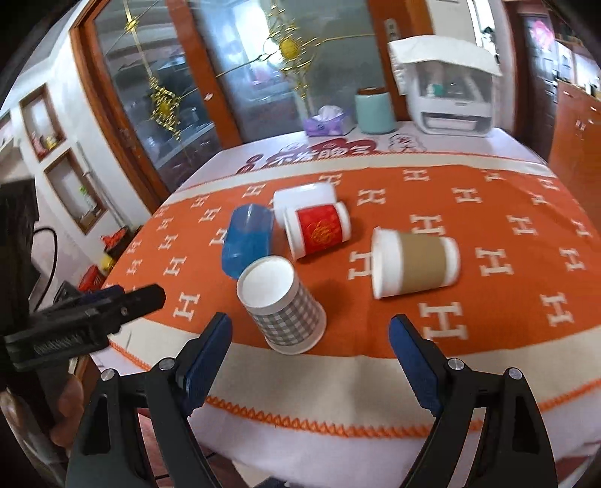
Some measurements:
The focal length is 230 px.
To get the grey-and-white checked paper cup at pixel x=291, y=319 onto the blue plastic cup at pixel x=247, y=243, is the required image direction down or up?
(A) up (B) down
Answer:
A
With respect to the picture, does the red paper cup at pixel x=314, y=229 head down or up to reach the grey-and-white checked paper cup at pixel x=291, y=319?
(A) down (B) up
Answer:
A
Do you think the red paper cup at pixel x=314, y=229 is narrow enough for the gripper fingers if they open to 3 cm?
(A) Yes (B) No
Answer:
B
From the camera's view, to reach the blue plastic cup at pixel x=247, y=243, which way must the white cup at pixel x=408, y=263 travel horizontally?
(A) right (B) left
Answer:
B
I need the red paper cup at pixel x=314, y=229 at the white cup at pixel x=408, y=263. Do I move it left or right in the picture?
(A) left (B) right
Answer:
B
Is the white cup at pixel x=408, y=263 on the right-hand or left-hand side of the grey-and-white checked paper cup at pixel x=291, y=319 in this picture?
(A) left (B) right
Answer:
B
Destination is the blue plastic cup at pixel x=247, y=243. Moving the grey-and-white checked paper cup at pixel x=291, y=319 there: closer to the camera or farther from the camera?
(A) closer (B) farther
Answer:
B
